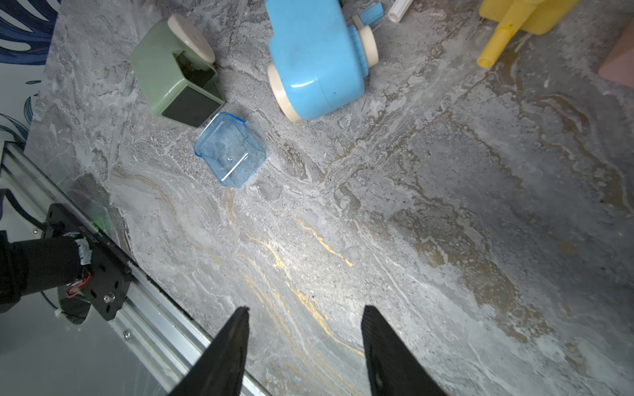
I'm curious how wide the tray is. No need to be exact. -> Width-wise, the tray comes in at 7 cm.
What's the camera depth reading for the blue pencil sharpener? No need to be exact. -> The blue pencil sharpener sits 16 cm from the camera.
